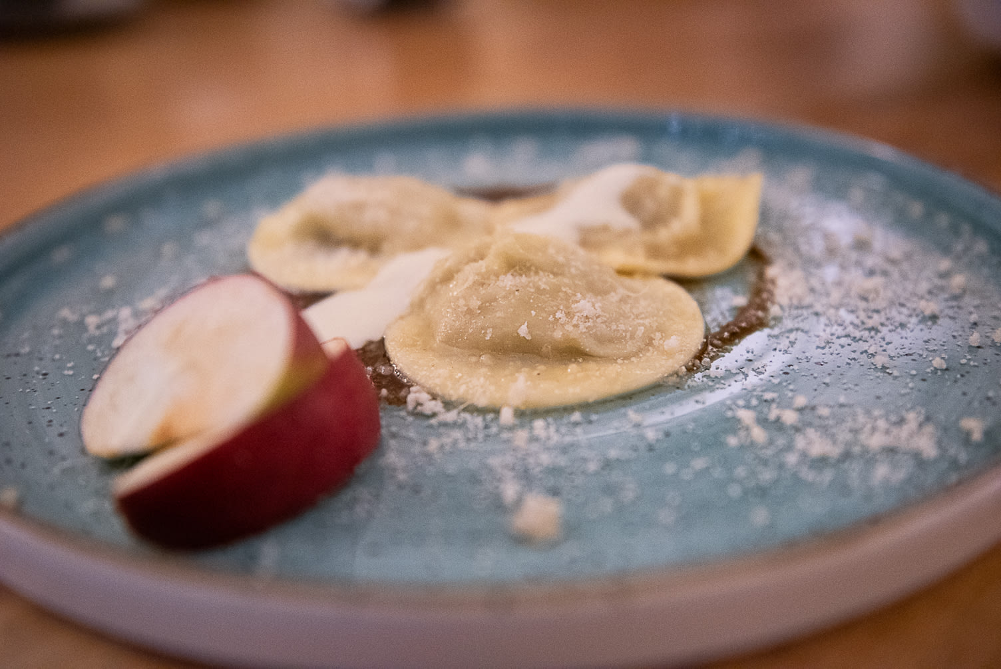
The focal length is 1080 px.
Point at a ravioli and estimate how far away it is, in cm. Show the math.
Location: (538, 328)
Endpoints: (389, 328), (704, 328)
Apparent size = 704 - 389 = 315 px
True size ≈ 7.6 cm
Depth = focal length * true size / apparent size = 1080 * 7.6 / 315 = 26.1 cm
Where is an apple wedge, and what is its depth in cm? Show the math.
Location: (229, 416)
Endpoints: (95, 454), (359, 364)
Apparent size = sqrt((359 - 95)^2 + (454 - 364)^2) = 279 px
True size ≈ 5.4 cm
Depth = focal length * true size / apparent size = 1080 * 5.4 / 279 = 20.9 cm
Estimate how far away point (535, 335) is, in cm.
25.6
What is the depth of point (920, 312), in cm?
26.1
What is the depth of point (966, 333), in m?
0.249
